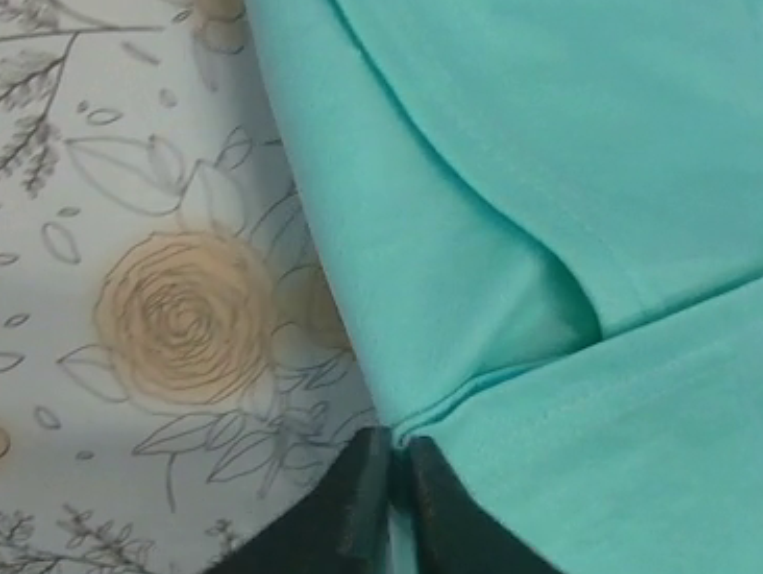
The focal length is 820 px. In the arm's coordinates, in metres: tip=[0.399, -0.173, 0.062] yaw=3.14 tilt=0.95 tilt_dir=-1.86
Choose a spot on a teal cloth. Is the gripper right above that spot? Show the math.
Teal cloth: at (672, 243)
Where the gripper would land: (325, 433)
Offset right in the image ~ 0.073 m
Offset up in the image ~ 0.045 m
Image right, in the arm's axes = (cos(yaw), sin(yaw)) = (cos(3.14), sin(3.14)) = (-1.000, 0.002)
Image up, in the arm's axes = (-sin(yaw), cos(yaw)) = (-0.002, -1.000)
Move = offset right * image right + offset up * image up = 0.073 * (-1.000, 0.002) + 0.045 * (-0.002, -1.000) = (-0.073, -0.045) m
Goal = tip + move = (0.399, -0.173) + (-0.073, -0.045) = (0.326, -0.218) m
Length of the move = sqrt((-0.073)**2 + (-0.045)**2) = 0.086 m
Lined up (within 0.02 m)? 0.086 >= 0.02, so no
